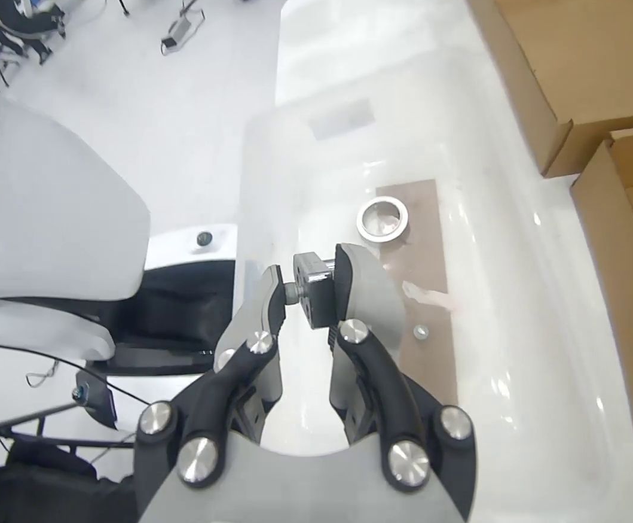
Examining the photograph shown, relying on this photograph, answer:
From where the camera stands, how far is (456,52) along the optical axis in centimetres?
33.9

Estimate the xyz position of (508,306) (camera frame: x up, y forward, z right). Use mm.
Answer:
(-36, 236, 159)

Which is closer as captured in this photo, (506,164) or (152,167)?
(506,164)

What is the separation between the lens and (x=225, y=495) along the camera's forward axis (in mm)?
52

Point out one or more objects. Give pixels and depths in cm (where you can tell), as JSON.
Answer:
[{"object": "brown cardboard strip", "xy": [434, 323], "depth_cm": 24.8}, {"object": "clear plastic tray", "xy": [505, 441]}, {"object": "silver metal ring", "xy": [385, 218]}]

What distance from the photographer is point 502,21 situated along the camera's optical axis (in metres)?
0.270

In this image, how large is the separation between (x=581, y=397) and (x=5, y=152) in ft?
1.599

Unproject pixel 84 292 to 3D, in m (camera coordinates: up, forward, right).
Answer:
(-0.032, 0.281, -0.242)

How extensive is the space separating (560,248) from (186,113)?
1891mm

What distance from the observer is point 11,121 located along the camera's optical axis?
0.713 ft

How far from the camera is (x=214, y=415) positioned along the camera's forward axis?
0.213ft

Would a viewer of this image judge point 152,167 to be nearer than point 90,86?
Yes

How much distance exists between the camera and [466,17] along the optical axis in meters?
0.354

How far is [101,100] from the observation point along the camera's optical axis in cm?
197.7

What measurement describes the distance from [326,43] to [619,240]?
418 millimetres

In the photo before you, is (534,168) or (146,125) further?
(146,125)

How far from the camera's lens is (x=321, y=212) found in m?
0.319

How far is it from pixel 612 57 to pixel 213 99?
69.31 inches
